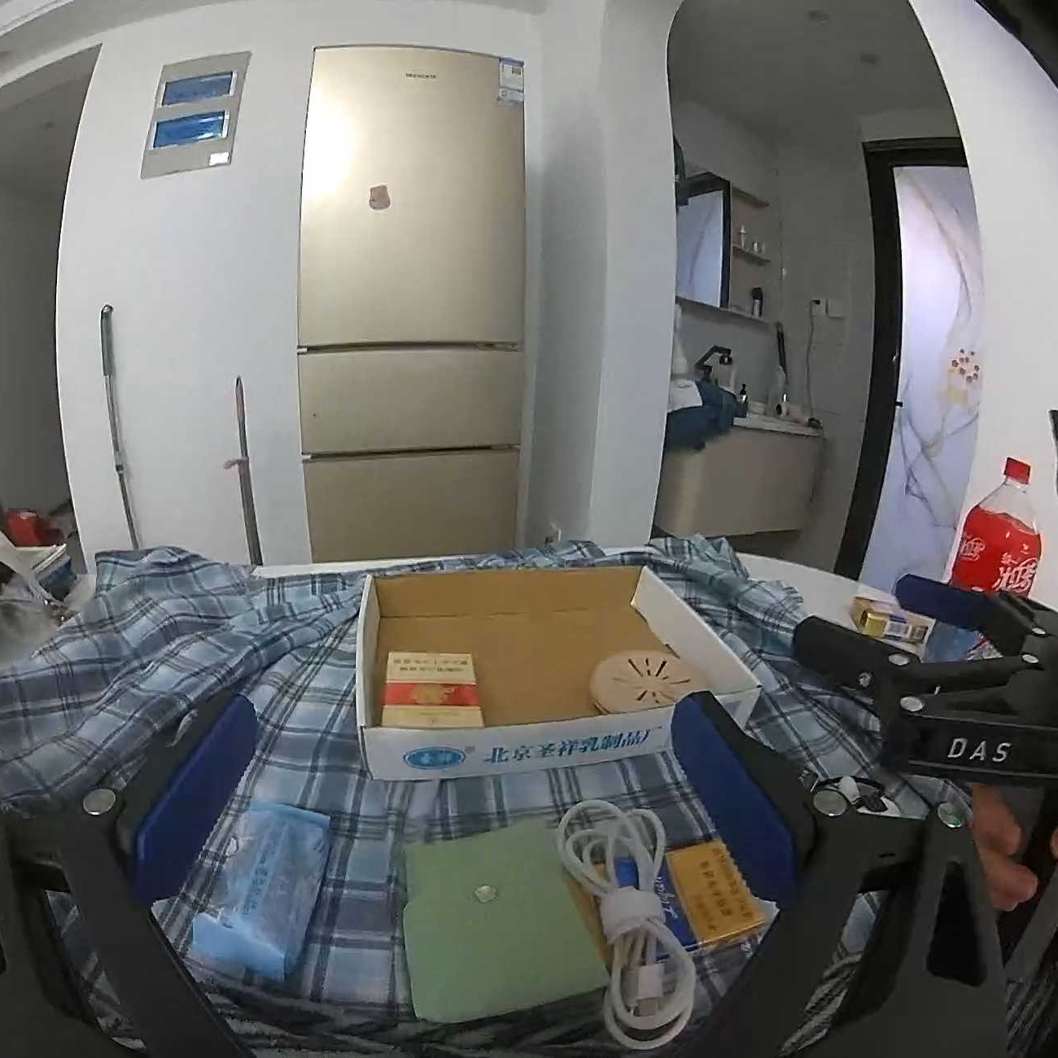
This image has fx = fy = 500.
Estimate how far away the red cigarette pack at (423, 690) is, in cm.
29.7
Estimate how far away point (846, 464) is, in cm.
159.9
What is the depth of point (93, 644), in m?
0.284
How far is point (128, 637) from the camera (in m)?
0.320
